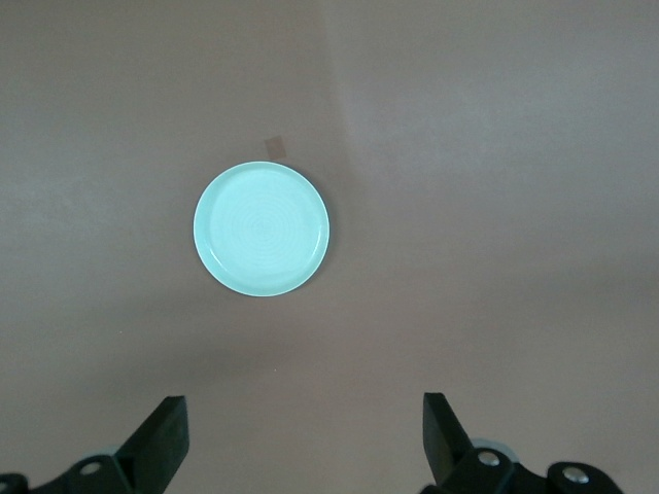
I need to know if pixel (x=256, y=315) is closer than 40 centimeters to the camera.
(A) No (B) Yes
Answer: A
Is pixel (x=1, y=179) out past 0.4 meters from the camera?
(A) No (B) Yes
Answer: B
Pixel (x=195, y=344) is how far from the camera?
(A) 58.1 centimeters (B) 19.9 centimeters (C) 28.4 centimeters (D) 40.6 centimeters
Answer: A
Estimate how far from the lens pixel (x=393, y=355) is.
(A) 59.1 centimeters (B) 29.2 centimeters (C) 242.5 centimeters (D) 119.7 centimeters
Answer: A
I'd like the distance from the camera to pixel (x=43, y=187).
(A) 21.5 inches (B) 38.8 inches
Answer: A
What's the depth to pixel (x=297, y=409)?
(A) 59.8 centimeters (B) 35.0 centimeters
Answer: A
